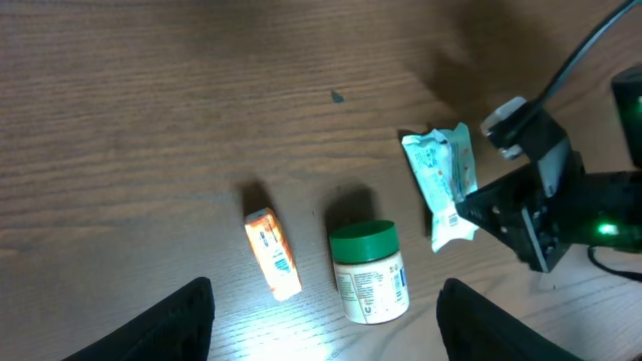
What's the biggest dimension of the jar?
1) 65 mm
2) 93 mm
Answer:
2
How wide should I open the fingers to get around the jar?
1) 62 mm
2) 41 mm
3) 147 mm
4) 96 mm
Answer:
1
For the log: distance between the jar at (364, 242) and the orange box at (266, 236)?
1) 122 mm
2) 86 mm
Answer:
2
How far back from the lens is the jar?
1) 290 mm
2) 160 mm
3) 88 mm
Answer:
1
